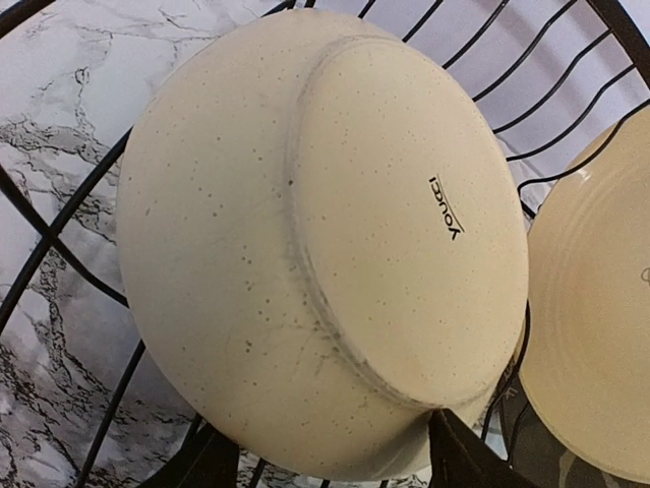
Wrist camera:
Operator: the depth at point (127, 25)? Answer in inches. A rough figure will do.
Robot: 6 inches
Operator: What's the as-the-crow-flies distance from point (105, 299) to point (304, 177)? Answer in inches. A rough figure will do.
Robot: 4 inches
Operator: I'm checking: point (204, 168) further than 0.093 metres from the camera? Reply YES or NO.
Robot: NO
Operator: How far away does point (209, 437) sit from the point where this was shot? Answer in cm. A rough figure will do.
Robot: 7 centimetres
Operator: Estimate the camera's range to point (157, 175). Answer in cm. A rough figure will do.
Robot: 7 centimetres
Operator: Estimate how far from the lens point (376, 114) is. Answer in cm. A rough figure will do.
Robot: 9 centimetres
